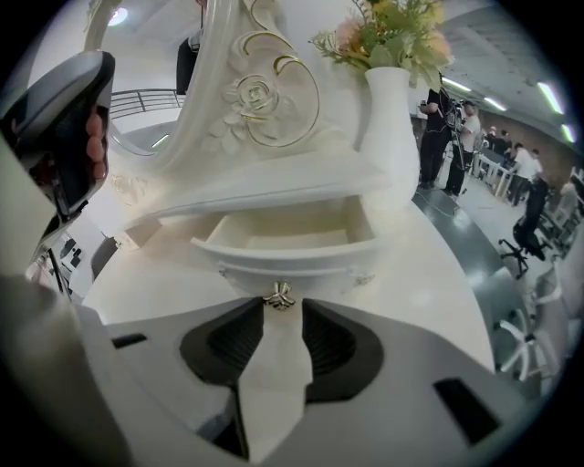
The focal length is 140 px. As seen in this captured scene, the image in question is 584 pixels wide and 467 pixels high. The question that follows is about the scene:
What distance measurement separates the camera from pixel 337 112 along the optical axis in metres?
0.157

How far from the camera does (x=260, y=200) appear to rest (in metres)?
0.116

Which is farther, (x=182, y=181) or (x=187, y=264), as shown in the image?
(x=182, y=181)

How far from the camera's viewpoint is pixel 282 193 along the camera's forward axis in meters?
0.110

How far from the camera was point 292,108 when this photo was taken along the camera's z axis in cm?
15.5

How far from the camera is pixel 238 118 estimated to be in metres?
0.168

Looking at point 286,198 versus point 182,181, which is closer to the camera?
point 286,198

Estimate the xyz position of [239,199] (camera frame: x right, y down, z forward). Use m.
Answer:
(-0.045, -0.031, 0.122)

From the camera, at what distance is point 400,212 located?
181 mm

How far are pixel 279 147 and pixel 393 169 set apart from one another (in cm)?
17.0

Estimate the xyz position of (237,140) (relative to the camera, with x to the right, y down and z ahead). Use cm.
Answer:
(-8.3, -15.2, 19.5)

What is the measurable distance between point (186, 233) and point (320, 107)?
0.348 meters

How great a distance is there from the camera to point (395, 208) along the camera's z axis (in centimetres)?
18.0

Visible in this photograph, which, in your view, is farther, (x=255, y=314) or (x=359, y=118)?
(x=359, y=118)

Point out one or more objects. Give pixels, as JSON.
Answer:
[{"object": "small metal knob", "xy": [278, 296]}, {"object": "drawer", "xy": [292, 240]}]

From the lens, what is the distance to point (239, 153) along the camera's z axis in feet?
0.697

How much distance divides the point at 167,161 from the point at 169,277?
238 mm
